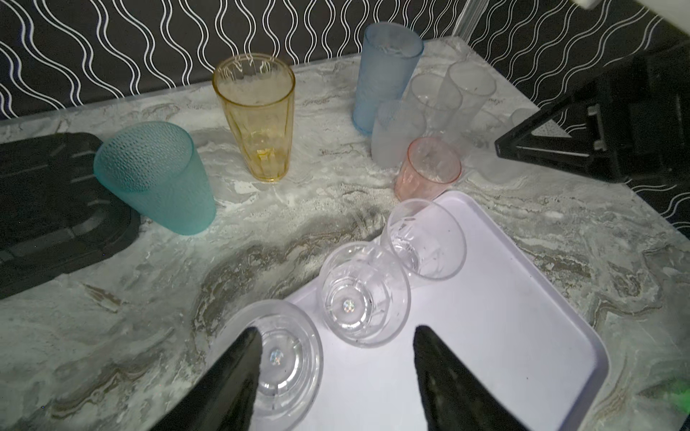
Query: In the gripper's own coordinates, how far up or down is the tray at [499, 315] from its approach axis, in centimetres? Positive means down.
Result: +16.9
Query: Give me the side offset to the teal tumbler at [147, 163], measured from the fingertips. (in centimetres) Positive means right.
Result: -20.5
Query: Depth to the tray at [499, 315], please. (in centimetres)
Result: 30.6
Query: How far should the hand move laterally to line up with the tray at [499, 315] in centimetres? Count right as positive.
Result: +20.3
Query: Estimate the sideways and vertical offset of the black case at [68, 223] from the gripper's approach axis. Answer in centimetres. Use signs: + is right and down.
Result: (-25.6, +3.1)
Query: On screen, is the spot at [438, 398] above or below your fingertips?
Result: below
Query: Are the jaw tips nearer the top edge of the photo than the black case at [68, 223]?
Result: no
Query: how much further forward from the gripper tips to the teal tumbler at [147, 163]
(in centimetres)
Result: 18.5
